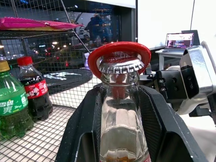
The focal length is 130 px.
the crimped cap at (119, 65) observed depth: 3.0 inches
closer one (the point at (50, 111), the point at (204, 79)): the point at (204, 79)
the point at (5, 28) depth (from camera): 6.1 inches
the point at (74, 85) depth from viewpoint: 22.5 inches
straight-line distance the crimped cap at (119, 65) to the point at (135, 102): 1.1 inches
the point at (135, 102) z distance from camera: 3.5 inches
